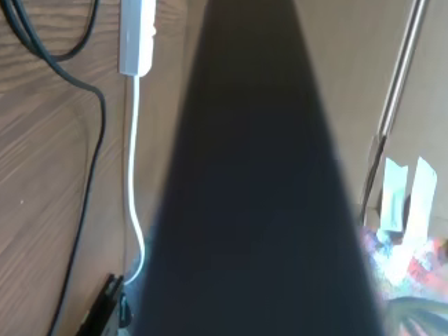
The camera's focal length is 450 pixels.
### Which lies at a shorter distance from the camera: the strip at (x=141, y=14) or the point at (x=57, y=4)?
the point at (x=57, y=4)

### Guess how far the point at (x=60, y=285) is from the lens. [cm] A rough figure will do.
approx. 46 centimeters

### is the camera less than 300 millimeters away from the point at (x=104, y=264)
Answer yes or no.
no

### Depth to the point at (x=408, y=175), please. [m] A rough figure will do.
approx. 0.99 meters

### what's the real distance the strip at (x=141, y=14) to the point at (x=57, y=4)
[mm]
approx. 151 millimeters

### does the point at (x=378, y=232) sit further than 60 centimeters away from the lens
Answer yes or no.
yes

